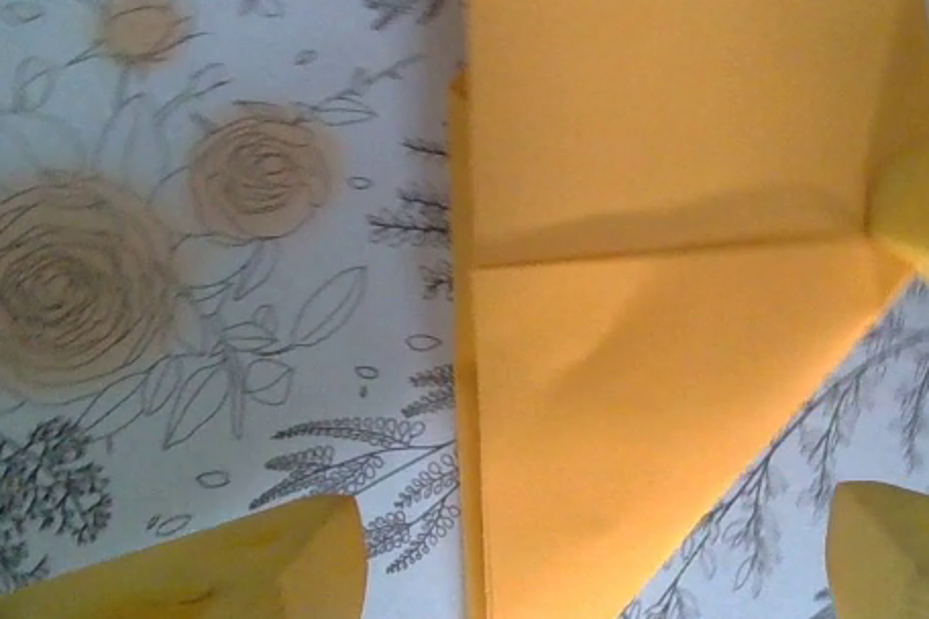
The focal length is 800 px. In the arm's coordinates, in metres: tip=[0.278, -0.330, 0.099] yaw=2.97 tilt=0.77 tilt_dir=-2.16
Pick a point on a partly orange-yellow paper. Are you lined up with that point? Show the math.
Partly orange-yellow paper: pixel (703, 53)
Spot straight below the gripper: (480, 494)
Gap right in the picture ≈ 0.038 m
Gap up in the picture ≈ 0.085 m
Picture right, in the arm's axes = (cos(yaw), sin(yaw)) = (cos(2.97), sin(2.97)) = (-0.985, 0.171)
Picture up, in the arm's axes = (-sin(yaw), cos(yaw)) = (-0.171, -0.985)
Move = gap right · picture right + gap up · picture up = 0.038 · (-0.985, 0.171) + 0.085 · (-0.171, -0.985) = (-0.052, -0.077) m
Target = tip + move = (0.278, -0.330) + (-0.052, -0.077) = (0.226, -0.407) m
Length of the move = √((-0.052)² + (-0.077)²) = 0.093 m
Lined up (within 0.02 m)? 0.093 ≥ 0.02, so no
